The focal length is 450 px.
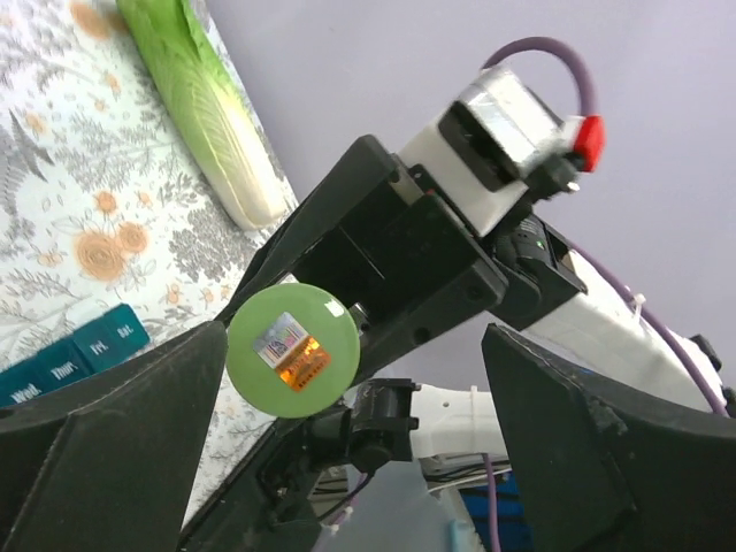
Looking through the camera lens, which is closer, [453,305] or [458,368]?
[453,305]

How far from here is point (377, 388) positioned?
50.1cm

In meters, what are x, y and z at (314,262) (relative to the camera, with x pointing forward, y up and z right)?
(0.255, 0.010, -0.025)

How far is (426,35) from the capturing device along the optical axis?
626 millimetres

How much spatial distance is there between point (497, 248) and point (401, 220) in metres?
0.102

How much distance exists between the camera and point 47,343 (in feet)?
1.077

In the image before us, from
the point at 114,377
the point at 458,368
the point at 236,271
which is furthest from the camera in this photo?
the point at 458,368

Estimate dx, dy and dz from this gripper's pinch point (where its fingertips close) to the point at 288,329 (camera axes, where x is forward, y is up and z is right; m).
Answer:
(0.014, 0.000, -0.024)

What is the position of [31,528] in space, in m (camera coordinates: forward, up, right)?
(0.066, -0.037, -0.049)

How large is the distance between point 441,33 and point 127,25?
0.398 meters

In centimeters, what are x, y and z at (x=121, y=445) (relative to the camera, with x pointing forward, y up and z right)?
(8.6, -3.2, -4.6)

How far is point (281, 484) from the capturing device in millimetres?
478

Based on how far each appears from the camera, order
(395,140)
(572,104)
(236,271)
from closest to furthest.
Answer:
1. (236,271)
2. (572,104)
3. (395,140)

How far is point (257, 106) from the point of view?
2.388 feet

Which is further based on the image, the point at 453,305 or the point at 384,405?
the point at 384,405

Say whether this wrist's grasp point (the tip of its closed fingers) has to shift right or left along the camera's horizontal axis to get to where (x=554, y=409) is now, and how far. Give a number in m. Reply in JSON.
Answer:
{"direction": "right", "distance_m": 0.043}

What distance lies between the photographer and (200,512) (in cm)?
39.4

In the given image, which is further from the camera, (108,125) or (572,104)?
(572,104)

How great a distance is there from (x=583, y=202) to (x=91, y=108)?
610 millimetres

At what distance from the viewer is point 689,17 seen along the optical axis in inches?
20.88

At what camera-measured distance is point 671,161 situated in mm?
579

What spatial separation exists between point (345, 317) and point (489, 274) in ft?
0.259

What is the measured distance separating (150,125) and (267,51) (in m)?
0.292

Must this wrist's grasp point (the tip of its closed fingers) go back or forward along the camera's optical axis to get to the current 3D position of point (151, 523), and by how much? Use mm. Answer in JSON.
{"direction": "back", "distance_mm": 51}

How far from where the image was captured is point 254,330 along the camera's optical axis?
0.529 feet

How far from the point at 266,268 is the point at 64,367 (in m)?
0.202

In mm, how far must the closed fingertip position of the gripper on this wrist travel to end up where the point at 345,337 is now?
19
